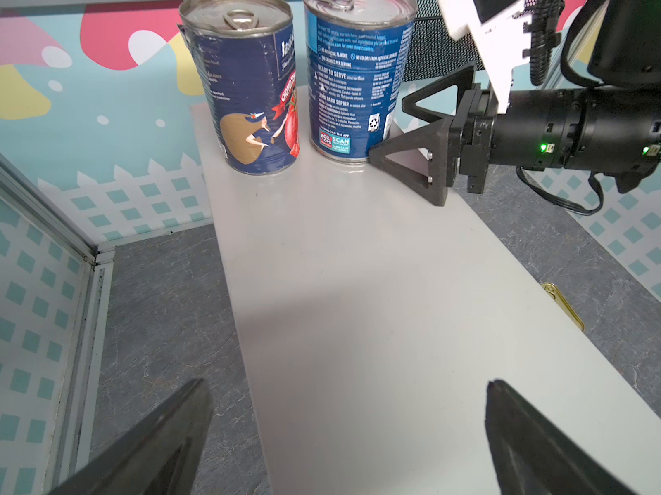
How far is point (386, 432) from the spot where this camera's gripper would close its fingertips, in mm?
74

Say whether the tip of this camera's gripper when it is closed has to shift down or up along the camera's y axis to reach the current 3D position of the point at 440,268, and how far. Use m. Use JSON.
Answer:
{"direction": "up", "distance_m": 0.034}

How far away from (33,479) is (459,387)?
637mm

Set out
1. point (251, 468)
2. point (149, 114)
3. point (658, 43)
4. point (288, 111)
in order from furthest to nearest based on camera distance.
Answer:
1. point (149, 114)
2. point (251, 468)
3. point (288, 111)
4. point (658, 43)

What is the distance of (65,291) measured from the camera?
1.927ft

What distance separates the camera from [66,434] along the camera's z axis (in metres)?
0.480

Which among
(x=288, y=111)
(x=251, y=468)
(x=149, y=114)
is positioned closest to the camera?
(x=288, y=111)

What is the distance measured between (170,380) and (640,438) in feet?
1.858

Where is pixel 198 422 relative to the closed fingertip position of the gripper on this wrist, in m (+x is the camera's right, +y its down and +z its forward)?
(-0.048, 0.006, 0.000)

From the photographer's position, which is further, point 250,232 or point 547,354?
point 250,232

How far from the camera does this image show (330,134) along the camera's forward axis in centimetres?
25.1

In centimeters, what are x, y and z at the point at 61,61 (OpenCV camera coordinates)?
(-38.9, -25.3, 41.7)

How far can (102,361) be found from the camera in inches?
20.00

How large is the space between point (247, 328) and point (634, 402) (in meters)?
0.235

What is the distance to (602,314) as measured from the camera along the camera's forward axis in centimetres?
55.8

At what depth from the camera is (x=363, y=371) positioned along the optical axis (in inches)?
6.54

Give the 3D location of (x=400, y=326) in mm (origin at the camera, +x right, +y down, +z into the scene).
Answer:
(47, 48, 181)

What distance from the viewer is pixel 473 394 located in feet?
0.520

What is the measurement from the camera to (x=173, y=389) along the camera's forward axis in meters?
0.481

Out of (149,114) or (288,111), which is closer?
(288,111)

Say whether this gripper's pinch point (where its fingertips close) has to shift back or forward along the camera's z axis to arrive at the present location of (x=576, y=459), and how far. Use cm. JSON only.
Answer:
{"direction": "back", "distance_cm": 3.6}

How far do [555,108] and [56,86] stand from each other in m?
0.643

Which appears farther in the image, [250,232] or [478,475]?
[250,232]

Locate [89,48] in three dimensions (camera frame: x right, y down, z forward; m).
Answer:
(-0.350, -0.271, 0.416)

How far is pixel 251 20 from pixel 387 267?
182 mm

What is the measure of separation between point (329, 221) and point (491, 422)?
16.7 centimetres

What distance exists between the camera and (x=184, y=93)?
495 millimetres
